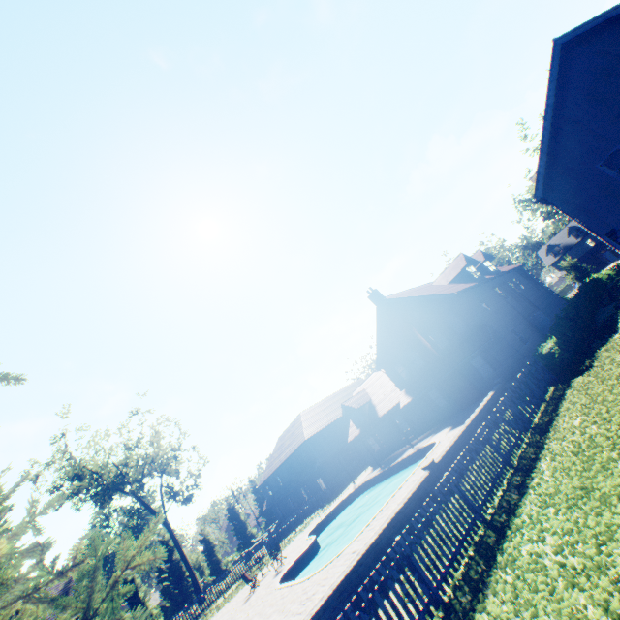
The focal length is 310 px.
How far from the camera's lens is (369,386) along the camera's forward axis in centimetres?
3662

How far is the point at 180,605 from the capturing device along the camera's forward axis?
144 feet

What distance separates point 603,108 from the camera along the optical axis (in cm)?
1398

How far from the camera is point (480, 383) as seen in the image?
2367 centimetres

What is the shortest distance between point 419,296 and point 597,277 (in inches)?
801

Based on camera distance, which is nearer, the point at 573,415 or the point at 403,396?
the point at 573,415

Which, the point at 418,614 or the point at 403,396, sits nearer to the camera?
the point at 418,614

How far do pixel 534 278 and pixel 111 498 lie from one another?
54.0 m

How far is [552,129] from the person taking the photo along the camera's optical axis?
15.3 metres

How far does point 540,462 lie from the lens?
835 cm

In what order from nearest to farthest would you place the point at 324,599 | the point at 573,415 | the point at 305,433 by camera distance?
the point at 324,599 < the point at 573,415 < the point at 305,433

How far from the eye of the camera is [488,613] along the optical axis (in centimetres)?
504

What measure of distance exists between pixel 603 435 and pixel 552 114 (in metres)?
15.7

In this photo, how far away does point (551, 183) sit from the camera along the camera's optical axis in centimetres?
1576

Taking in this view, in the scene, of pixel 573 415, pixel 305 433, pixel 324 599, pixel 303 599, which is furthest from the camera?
pixel 305 433

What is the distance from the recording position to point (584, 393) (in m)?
10.3

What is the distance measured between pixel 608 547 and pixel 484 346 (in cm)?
1881

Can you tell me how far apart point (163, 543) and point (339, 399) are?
35135 millimetres

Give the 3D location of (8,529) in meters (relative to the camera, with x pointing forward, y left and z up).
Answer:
(2.46, 2.40, -1.74)

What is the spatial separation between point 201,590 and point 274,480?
18.3 metres

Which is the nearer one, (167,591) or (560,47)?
(560,47)

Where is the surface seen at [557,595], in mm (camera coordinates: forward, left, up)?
(4453, -3556, -4098)

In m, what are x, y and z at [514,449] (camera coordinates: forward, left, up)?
(9.81, -6.49, -4.43)
